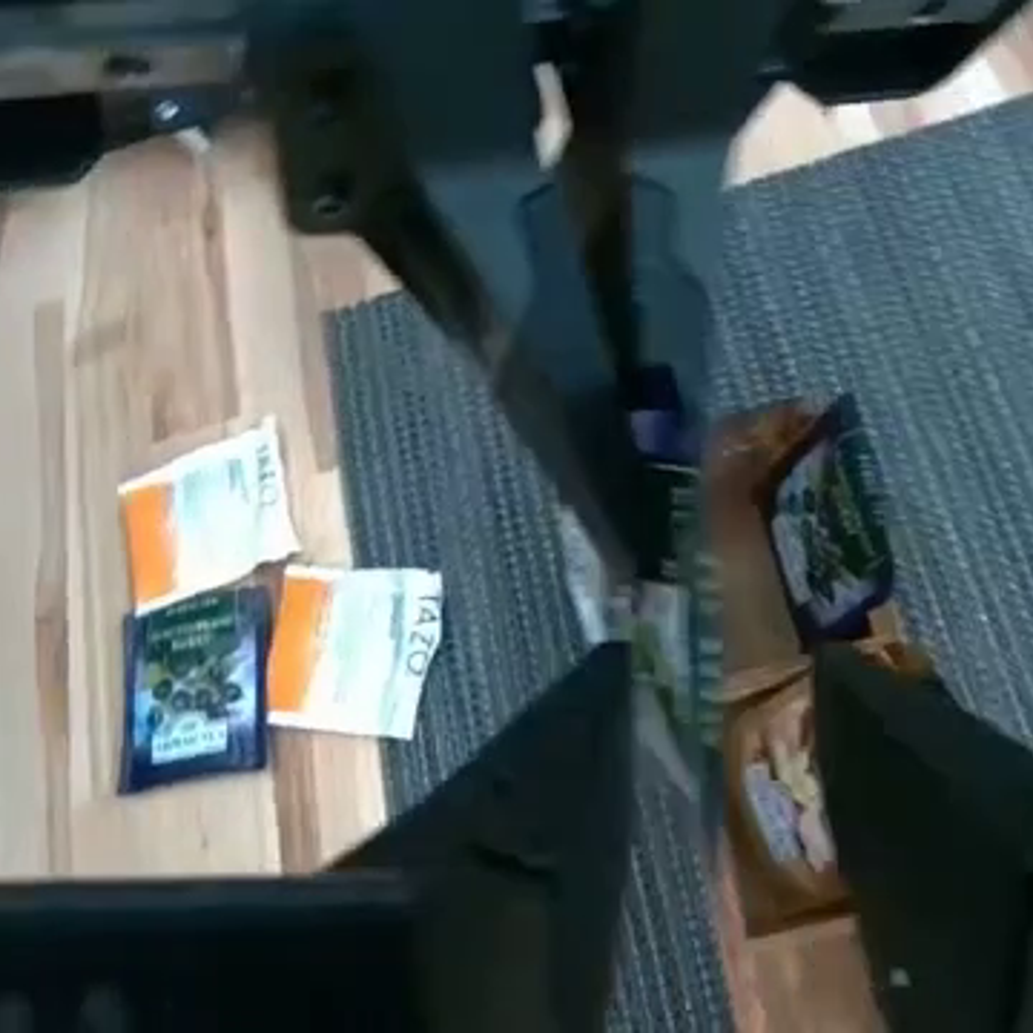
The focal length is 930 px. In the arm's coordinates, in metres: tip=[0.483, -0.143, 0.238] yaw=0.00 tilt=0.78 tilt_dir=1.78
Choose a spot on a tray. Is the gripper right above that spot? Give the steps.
Tray: pixel (799, 621)
Where the gripper would land: (741, 691)
Offset right in the picture ≈ 0.002 m
Offset up in the picture ≈ 0.069 m
Picture right, in the arm's axes = (cos(yaw), sin(yaw)) = (cos(0.00), sin(0.00)) = (1.000, 0.000)
Picture up, in the arm's axes = (-sin(yaw), cos(yaw)) = (0.000, 1.000)
Move = offset right × picture right + offset up × picture up = 0.002 × (1.000, 0.000) + 0.069 × (0.000, 1.000) = (0.002, 0.069) m
Goal = tip + move = (0.483, -0.143) + (0.002, 0.069) = (0.485, -0.074) m
Length of the move = √(0.002² + 0.069²) = 0.069 m
Lined up (within 0.02 m)? 0.069 ≥ 0.02, so no
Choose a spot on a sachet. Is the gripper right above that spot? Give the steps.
Sachet: pixel (655, 532)
Where the gripper would land: (741, 691)
Offset right in the picture ≈ -0.010 m
Offset up in the picture ≈ 0.021 m
Picture right, in the arm's axes = (cos(yaw), sin(yaw)) = (cos(0.00), sin(0.00)) = (1.000, 0.000)
Picture up, in the arm's axes = (-sin(yaw), cos(yaw)) = (0.000, 1.000)
Move = offset right × picture right + offset up × picture up = -0.010 × (1.000, 0.000) + 0.021 × (0.000, 1.000) = (-0.010, 0.021) m
Goal = tip + move = (0.483, -0.143) + (-0.010, 0.021) = (0.473, -0.122) m
Length of the move = √((-0.010)² + 0.021²) = 0.023 m
Lined up (within 0.02 m)? 0.023 ≥ 0.02, so no
